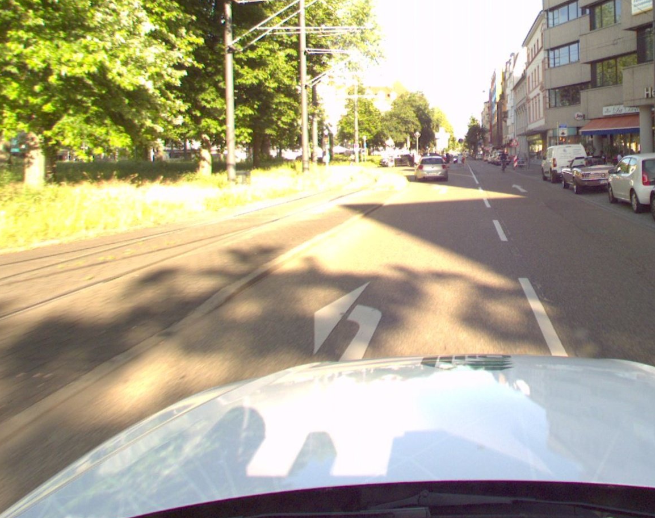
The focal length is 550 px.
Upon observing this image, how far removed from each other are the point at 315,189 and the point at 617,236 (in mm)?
16441

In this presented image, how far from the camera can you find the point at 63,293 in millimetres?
6978

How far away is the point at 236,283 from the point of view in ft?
22.6

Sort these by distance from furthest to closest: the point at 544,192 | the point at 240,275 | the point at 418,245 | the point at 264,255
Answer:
the point at 544,192 > the point at 418,245 > the point at 264,255 > the point at 240,275

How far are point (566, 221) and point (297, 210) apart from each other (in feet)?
23.5

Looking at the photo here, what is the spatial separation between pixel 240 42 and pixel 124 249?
52.5 feet

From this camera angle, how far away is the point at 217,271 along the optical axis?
305 inches

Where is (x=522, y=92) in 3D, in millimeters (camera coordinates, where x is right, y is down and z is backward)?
(27368, -22642, -71992)

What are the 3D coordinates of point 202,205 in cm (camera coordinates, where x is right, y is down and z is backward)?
(-316, -148, -1582)

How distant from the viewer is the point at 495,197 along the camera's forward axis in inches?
699

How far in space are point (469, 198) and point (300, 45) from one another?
17.7 meters

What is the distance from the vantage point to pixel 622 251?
25.9 feet

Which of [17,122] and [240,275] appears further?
[17,122]

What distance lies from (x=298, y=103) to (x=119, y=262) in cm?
2368

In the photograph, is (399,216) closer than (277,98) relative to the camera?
Yes

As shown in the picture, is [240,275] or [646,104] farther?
[646,104]

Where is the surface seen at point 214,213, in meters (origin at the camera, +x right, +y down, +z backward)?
(-2.79, -1.24, -15.42)

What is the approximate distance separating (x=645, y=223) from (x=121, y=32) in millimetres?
13293

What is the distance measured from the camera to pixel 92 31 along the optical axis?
43.7 ft

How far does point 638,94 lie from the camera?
23.4 meters

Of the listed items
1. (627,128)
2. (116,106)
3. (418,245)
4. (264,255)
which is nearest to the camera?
(264,255)

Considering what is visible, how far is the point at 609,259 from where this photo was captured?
7368 millimetres

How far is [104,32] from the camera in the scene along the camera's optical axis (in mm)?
13729
